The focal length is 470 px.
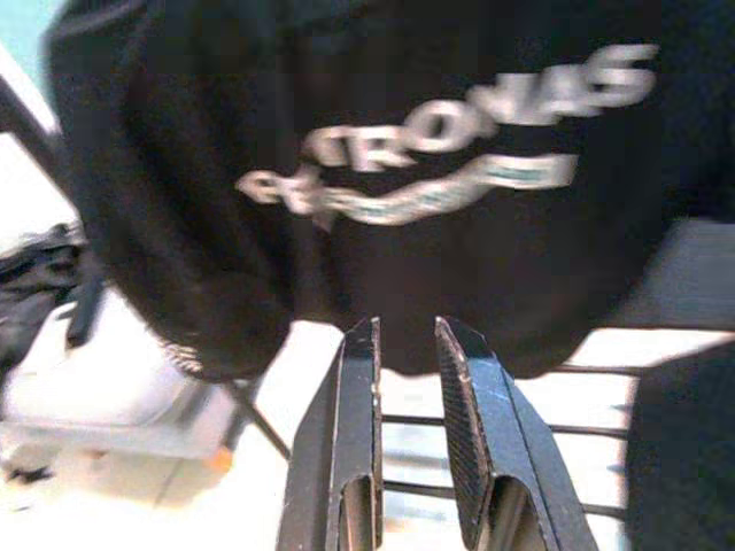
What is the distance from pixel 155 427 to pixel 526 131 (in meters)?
0.66

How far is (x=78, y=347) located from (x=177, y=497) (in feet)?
1.24

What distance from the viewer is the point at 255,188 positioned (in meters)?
0.31

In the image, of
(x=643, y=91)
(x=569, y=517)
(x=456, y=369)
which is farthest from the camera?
(x=643, y=91)

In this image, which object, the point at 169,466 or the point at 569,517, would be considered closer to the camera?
the point at 569,517

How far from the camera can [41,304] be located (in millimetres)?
827

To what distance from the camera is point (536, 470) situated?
68mm

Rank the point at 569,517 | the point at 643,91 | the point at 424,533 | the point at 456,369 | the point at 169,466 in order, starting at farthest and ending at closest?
the point at 169,466
the point at 424,533
the point at 643,91
the point at 456,369
the point at 569,517

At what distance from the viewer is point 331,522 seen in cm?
6.4

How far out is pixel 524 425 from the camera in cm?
7.5

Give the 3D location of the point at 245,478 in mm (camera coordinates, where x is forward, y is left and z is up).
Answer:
(932, 245, -417)

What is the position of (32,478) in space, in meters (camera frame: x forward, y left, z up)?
(0.844, 0.607, -0.376)

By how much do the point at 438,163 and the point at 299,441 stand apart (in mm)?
255

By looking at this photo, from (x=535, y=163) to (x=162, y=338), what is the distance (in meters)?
0.30

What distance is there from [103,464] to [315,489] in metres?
1.19

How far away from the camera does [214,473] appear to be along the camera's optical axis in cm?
95.7

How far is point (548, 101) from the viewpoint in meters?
0.27

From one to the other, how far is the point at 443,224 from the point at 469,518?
0.28 meters

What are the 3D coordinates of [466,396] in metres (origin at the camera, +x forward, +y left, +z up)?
(0.081, -0.017, -0.022)

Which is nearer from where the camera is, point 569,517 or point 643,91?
point 569,517

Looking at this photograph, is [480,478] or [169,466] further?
[169,466]

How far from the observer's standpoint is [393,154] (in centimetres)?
29.5

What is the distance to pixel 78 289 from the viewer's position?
85.9 cm
